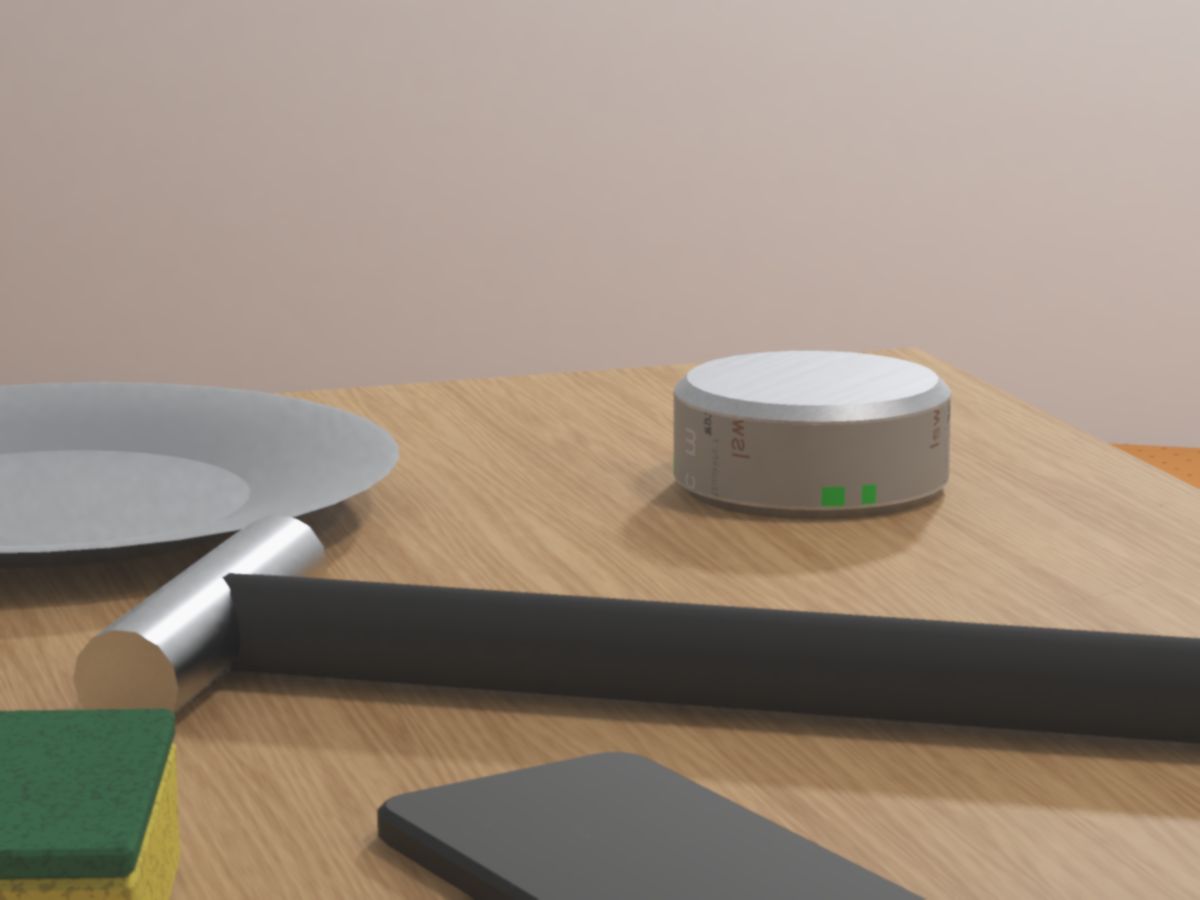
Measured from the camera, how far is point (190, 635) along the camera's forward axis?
2.664 feet

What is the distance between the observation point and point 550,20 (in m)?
4.06

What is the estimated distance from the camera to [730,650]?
0.81 metres

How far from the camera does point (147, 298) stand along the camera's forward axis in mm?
4269

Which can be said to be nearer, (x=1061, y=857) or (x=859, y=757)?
(x=1061, y=857)

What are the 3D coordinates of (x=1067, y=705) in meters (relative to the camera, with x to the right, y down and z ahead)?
(0.110, 0.060, 0.789)

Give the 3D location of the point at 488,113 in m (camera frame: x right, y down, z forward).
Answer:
(-0.137, -0.413, 4.109)

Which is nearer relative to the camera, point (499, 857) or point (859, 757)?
point (499, 857)

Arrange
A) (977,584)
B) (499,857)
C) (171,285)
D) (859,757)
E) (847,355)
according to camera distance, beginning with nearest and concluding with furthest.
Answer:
1. (499,857)
2. (859,757)
3. (977,584)
4. (847,355)
5. (171,285)

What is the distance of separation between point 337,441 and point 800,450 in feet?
0.49

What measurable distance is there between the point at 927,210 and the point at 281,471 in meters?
3.04

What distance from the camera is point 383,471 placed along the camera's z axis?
0.99 meters

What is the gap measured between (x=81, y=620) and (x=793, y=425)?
0.22 metres

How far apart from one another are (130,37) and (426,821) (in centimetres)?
356.5

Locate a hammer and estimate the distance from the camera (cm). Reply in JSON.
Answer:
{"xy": [625, 650], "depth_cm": 81.4}

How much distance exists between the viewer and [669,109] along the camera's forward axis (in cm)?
405.6

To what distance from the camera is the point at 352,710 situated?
0.82 m

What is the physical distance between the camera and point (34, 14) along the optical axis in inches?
165.93
